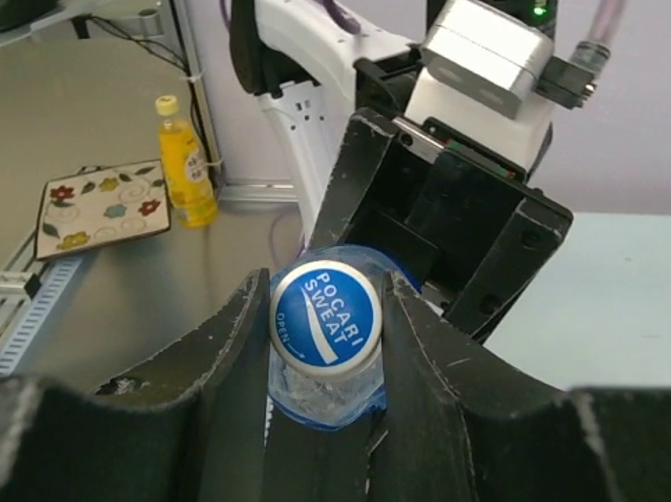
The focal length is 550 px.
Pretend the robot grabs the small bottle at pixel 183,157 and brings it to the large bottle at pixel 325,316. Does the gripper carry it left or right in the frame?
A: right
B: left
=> A: right
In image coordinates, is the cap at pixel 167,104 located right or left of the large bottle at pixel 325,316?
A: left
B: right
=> A: left
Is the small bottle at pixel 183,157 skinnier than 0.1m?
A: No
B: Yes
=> B: Yes
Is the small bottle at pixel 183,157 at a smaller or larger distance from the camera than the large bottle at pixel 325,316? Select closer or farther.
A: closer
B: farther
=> B: farther
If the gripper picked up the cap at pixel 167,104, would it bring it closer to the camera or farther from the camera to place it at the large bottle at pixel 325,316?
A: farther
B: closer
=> B: closer
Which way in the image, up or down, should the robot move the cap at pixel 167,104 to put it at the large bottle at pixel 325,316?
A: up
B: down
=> B: down
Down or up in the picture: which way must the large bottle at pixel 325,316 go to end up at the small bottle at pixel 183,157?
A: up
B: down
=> A: up
